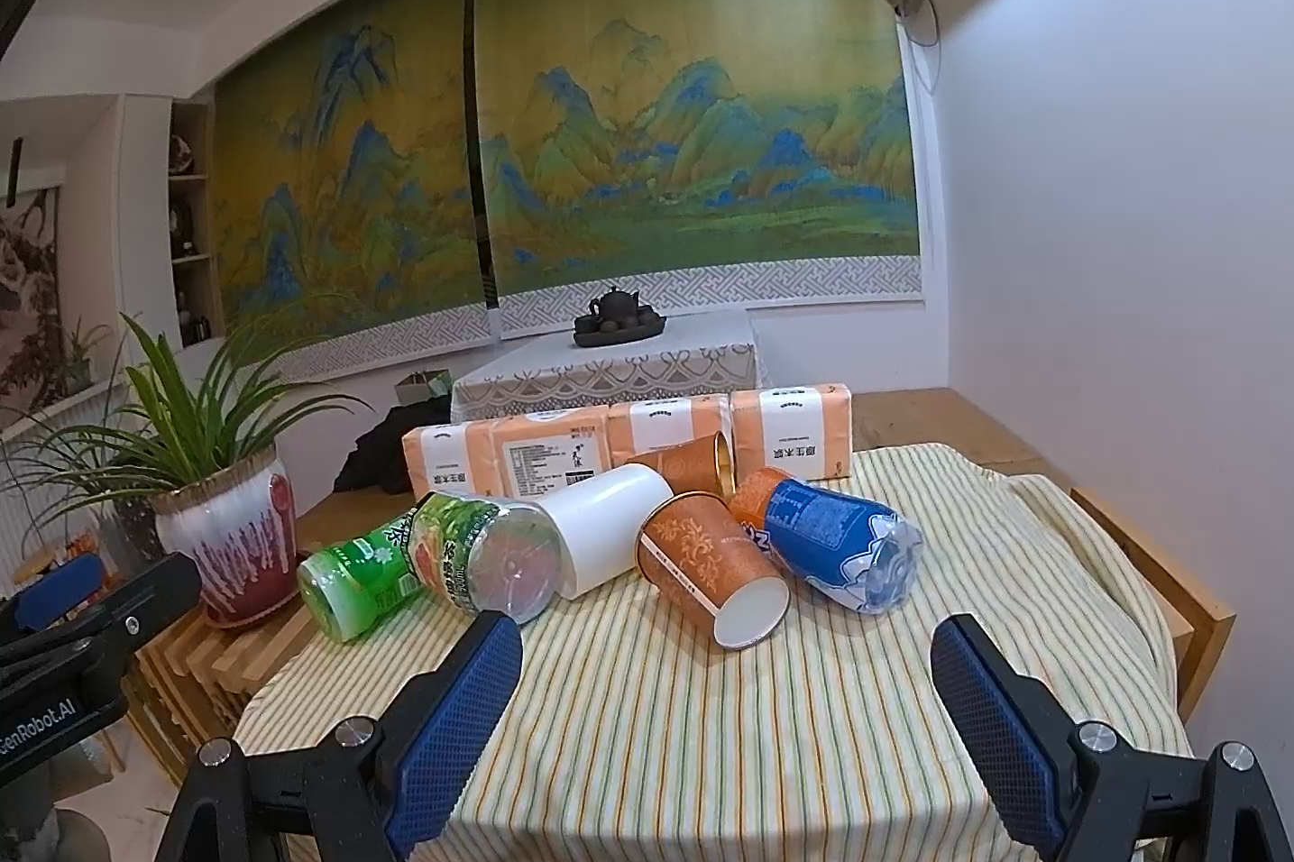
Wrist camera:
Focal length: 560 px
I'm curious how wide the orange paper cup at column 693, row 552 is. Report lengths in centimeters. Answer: 5.7 centimeters
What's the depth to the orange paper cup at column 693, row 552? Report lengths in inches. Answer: 12.6 inches
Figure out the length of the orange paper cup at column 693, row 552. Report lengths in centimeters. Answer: 10.2 centimeters
